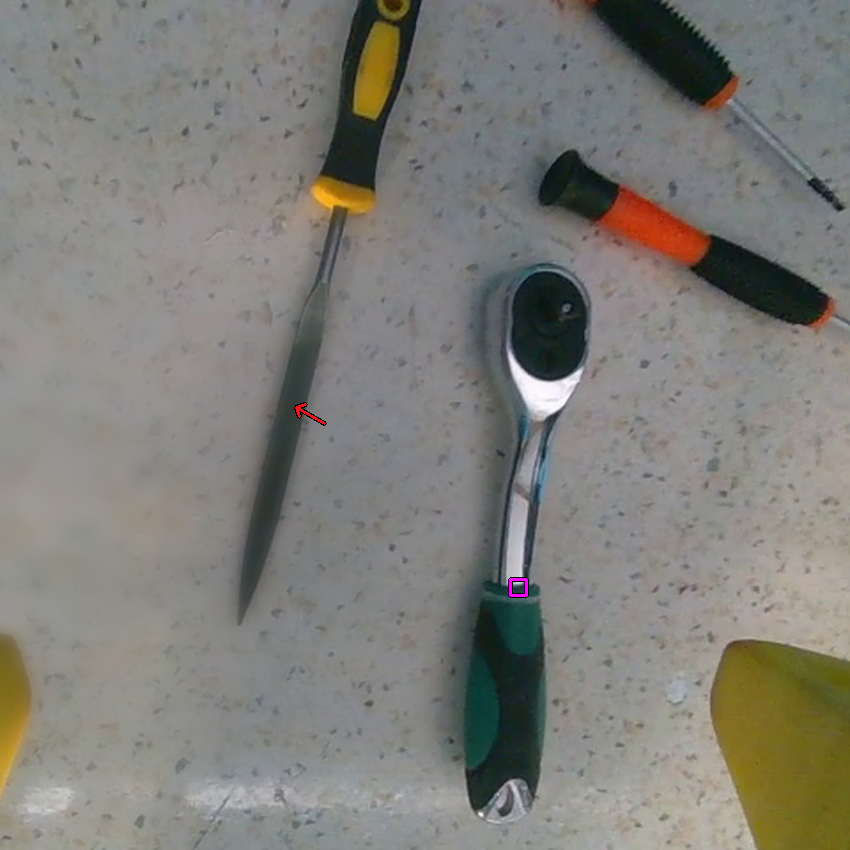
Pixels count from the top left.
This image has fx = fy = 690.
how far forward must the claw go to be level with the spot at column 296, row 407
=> 0.100 metres
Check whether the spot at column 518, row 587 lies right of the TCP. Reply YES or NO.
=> YES
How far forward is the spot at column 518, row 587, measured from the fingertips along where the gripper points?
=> 0.083 metres
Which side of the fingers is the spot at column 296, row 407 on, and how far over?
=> left: 0.020 metres
